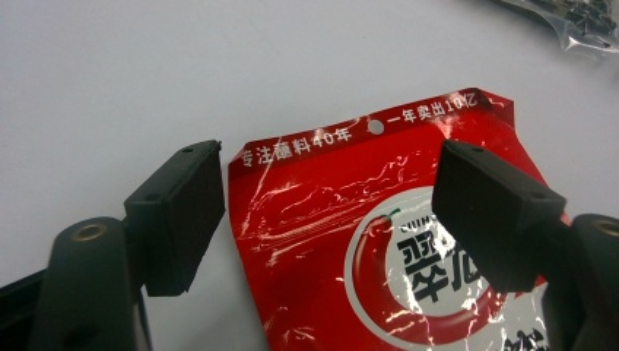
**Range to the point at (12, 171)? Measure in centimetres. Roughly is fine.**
about 13 cm

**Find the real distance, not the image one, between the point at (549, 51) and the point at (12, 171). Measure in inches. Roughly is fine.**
about 13 in

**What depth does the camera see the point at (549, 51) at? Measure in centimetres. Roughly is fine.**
about 22 cm

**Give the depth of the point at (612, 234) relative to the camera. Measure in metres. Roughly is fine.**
about 0.07 m

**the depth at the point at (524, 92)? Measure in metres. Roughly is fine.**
about 0.20 m

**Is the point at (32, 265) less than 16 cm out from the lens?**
yes

